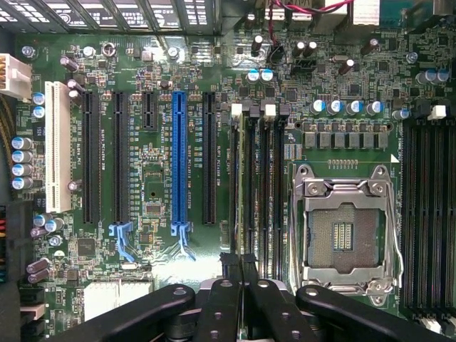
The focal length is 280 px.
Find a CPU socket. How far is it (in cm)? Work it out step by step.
Position in the image: (344, 242)
Endpoints: (289, 234), (397, 235)
Size in the image = sqrt((397 - 289)^2 + (235 - 234)^2) = 108 px
Actual size ≈ 7.9 cm
Depth = focal length * actual size / size in the image = 280 * 7.9 / 108 = 20.5 cm
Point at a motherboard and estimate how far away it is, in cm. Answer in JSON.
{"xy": [173, 152], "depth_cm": 19.4}
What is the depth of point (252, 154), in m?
0.199
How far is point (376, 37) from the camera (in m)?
0.201
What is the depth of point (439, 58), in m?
0.203
